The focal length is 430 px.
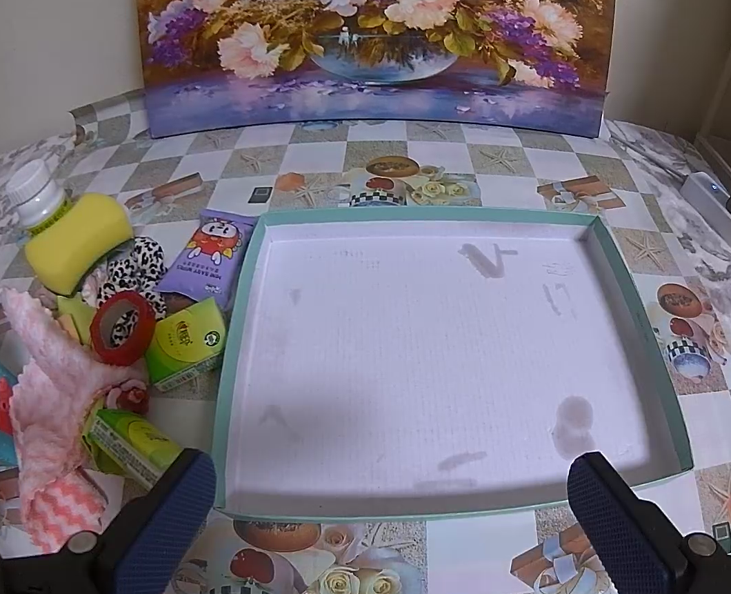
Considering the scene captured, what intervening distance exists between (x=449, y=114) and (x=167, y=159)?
0.349m

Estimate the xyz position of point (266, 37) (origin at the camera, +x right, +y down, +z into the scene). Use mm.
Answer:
(-120, -310, 428)

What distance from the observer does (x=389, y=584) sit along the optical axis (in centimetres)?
19.6

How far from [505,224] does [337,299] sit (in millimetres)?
159

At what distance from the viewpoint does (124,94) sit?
0.503 m

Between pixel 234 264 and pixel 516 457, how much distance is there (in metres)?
0.255

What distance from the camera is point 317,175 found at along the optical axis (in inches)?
16.45

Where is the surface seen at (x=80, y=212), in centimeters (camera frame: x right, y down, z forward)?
(-26.1, -8.1, 31.9)

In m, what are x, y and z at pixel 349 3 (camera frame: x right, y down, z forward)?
(-0.023, -0.339, 0.402)

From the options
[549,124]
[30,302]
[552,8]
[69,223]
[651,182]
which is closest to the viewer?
[30,302]

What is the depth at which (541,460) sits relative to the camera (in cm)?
23.3

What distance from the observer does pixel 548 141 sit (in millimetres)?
457

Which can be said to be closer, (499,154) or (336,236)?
(336,236)

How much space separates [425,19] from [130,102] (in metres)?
0.427

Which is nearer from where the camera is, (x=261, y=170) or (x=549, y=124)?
(x=261, y=170)

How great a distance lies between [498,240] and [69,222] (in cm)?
38.5

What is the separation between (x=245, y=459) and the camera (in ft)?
0.798

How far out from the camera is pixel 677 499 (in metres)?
0.206

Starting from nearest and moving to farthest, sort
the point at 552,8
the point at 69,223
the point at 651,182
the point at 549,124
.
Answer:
1. the point at 69,223
2. the point at 552,8
3. the point at 651,182
4. the point at 549,124

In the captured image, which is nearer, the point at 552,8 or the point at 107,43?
the point at 552,8

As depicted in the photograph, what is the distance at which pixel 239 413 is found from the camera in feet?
0.856

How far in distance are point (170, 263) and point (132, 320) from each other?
9.0 cm

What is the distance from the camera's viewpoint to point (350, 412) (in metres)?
0.261
